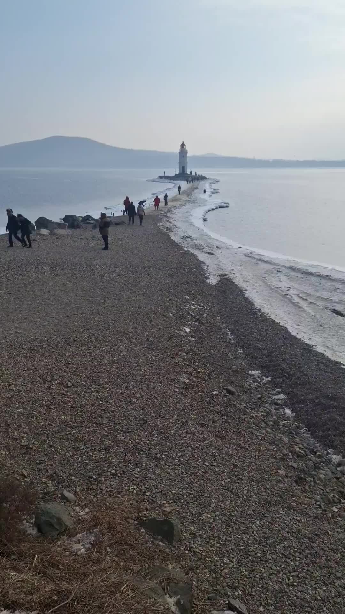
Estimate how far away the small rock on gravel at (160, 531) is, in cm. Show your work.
Edges: (139, 520), (178, 541)
Physical span ≈ 36.9 cm
Span in pixels = √((178 - 139)² + (541 - 520)²) = 44 px
Focal length ≈ 450 px
Depth = focal length × physical span / span in pixels = 450 × 36.9 / 44 = 377.4 cm
